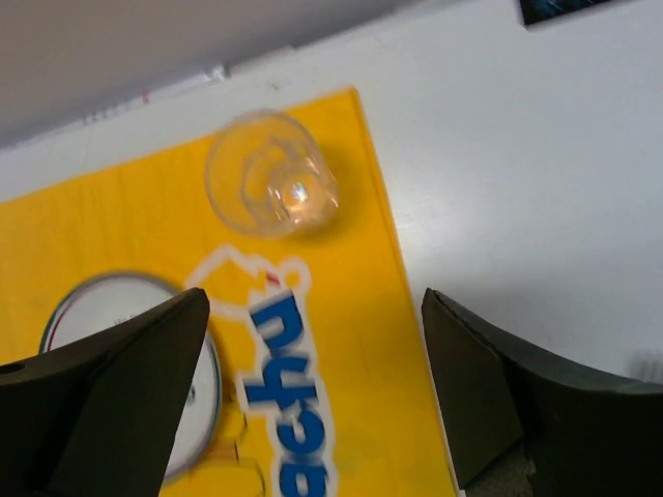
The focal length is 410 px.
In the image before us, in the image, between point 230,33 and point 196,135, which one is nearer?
point 230,33

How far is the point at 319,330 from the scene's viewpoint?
1.142 feet

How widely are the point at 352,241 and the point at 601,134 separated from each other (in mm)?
206

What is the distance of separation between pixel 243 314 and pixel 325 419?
11.6 cm

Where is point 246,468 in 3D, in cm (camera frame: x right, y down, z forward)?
(-7.7, 19.2, 36.1)

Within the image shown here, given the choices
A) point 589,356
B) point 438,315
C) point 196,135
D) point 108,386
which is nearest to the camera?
point 108,386

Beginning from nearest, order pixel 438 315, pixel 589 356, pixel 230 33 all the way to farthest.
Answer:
pixel 438 315, pixel 589 356, pixel 230 33

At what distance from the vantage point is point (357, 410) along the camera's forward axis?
0.34m

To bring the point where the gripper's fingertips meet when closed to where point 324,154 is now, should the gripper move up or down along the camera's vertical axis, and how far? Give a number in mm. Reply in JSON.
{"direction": "up", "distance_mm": 103}

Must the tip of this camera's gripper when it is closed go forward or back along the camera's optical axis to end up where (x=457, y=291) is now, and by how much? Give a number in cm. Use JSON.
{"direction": "forward", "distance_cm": 17.4}

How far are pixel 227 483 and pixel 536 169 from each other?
1.235ft

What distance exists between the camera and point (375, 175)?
341 mm

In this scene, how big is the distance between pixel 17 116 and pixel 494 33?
0.45 metres

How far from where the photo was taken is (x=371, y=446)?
0.34 meters

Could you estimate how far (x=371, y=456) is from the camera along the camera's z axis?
13.17 inches

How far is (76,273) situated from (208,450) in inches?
8.74

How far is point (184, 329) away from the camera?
0.13 metres

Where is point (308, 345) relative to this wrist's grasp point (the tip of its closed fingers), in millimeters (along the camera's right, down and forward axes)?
(-14, 61, 200)

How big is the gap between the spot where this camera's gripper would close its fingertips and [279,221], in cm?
20.8

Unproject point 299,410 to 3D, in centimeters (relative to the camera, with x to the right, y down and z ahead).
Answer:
(-2.8, 13.5, 35.0)

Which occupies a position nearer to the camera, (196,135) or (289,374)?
(289,374)

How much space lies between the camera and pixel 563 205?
0.31 meters

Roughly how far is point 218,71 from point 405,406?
1.146ft

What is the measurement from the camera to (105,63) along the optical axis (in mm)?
349

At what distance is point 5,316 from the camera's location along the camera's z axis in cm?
43.2

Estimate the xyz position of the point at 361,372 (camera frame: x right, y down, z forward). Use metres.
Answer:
(0.024, 0.098, 0.339)

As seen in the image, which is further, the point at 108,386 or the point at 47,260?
the point at 47,260
